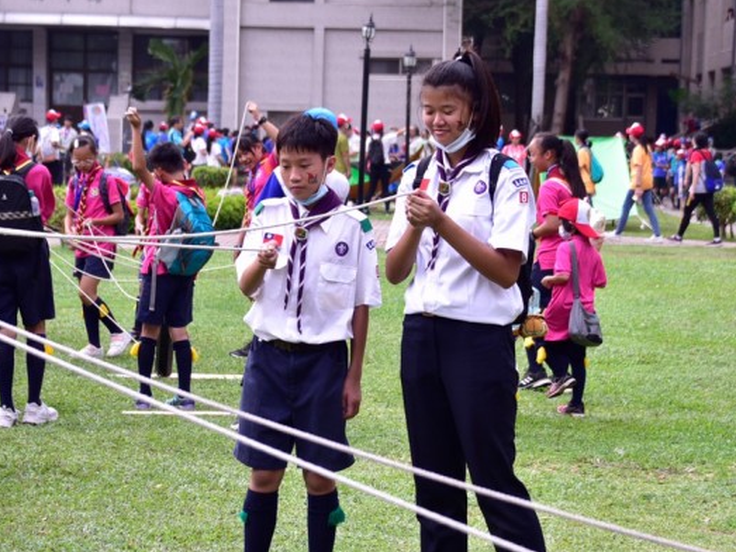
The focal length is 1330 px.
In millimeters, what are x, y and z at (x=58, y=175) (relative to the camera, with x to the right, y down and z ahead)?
(-7078, -2301, 30234)

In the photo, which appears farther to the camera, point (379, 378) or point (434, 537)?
point (379, 378)

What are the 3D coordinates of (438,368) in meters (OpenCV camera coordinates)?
(0.23, 0.30, 4.40)

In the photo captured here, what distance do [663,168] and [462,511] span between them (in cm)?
3169

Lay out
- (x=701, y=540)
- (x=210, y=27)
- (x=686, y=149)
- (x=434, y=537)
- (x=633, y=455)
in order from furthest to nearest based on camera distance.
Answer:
(x=210, y=27)
(x=686, y=149)
(x=633, y=455)
(x=701, y=540)
(x=434, y=537)

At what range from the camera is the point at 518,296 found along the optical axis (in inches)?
174

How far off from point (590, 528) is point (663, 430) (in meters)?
2.24

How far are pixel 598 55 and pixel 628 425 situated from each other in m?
36.0

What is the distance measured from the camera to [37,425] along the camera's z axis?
26.7ft

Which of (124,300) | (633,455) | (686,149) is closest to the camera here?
(633,455)

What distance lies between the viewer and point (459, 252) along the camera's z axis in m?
4.21

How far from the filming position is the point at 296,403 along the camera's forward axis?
189 inches

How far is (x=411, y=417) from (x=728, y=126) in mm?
44607

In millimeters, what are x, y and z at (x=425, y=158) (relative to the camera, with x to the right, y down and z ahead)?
(198, -406, 4634)

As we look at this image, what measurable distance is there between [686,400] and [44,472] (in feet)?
14.9

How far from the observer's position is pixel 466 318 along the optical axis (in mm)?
4329

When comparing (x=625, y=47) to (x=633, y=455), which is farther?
(x=625, y=47)

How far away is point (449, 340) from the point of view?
4.36 m

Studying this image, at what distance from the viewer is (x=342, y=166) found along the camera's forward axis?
19812 millimetres

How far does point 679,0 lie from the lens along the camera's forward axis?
55.4 metres

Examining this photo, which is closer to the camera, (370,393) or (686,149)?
(370,393)

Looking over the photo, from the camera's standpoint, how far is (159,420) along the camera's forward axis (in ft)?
27.5

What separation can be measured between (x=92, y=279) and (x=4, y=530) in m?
4.81
